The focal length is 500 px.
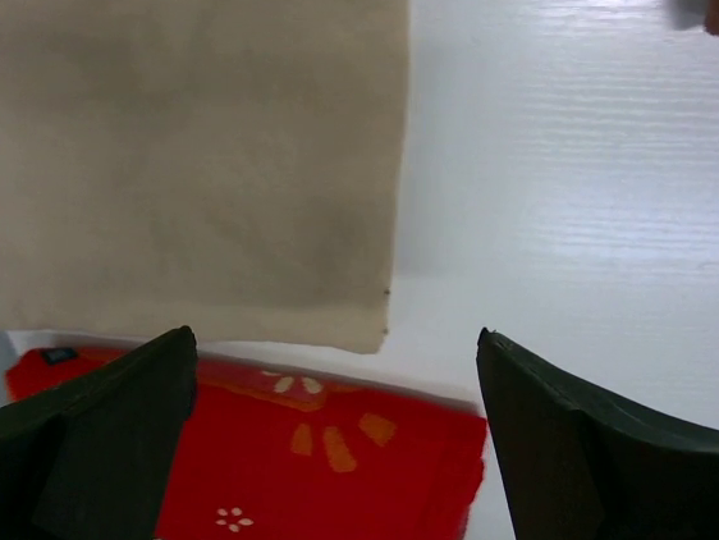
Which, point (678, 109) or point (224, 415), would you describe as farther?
point (224, 415)

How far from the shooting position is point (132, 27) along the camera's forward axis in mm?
204

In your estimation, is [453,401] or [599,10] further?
[453,401]

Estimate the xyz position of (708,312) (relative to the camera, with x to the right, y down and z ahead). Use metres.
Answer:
(0.168, 0.021, 0.239)

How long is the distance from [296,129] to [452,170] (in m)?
0.070

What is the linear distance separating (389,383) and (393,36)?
0.606 ft

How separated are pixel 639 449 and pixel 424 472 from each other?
225 mm

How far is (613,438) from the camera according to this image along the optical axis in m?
0.070

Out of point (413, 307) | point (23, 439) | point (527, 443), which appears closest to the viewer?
point (23, 439)

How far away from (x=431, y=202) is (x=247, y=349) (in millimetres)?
140

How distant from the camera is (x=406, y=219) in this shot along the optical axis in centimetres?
23.6

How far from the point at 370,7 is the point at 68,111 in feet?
0.453

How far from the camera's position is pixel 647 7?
18.0 centimetres

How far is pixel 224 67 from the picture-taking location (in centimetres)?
20.4

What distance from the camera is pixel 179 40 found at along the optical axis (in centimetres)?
20.3

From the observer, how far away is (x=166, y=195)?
0.747 ft

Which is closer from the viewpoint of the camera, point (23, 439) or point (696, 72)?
point (23, 439)

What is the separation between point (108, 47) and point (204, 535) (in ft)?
0.983

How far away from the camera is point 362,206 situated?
217 millimetres

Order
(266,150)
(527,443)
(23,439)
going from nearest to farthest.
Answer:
(23,439), (527,443), (266,150)

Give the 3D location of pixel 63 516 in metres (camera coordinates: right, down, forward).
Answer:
(-0.049, 0.040, 0.081)

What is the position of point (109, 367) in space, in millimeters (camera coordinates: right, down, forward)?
(-55, 22, 109)

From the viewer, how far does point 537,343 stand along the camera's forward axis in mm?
262
